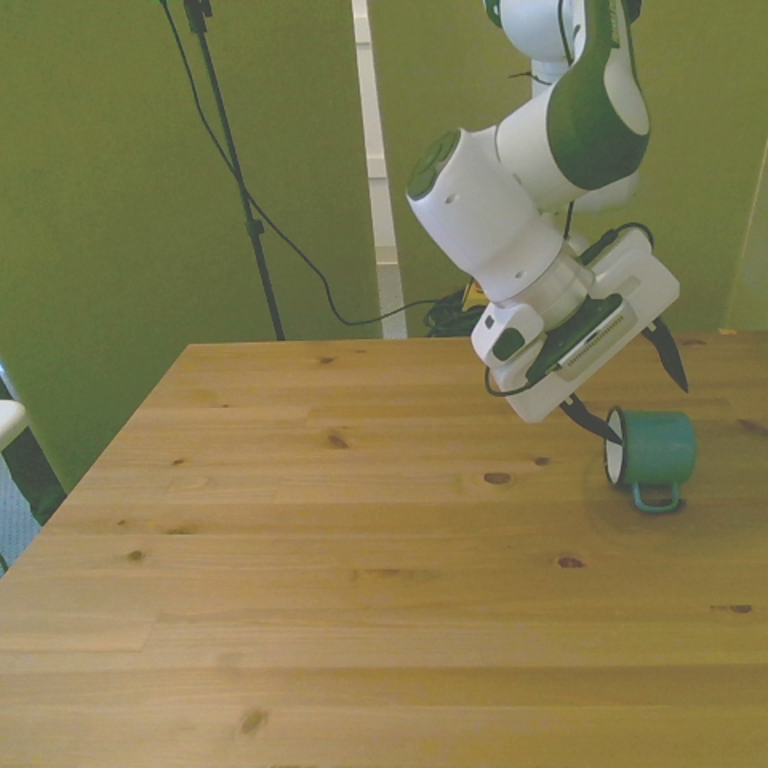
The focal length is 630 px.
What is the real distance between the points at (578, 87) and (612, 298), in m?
0.187
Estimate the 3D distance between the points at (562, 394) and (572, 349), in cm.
4.8
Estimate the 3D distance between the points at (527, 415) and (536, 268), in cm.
15.5
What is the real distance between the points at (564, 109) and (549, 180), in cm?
6.0
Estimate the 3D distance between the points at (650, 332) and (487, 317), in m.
0.161
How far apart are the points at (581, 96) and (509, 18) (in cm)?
23.8
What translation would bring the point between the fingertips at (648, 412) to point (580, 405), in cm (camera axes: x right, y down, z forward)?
-7.9, -0.8, -3.1
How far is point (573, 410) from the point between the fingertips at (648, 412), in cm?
9.0
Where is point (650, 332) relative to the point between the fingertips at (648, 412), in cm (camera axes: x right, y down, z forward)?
-1.3, -8.1, -5.1
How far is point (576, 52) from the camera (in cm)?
55.0
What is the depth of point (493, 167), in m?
0.514
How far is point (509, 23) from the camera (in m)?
0.669
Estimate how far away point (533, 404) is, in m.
0.618
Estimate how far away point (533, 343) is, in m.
0.580
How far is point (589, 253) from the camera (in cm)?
58.0
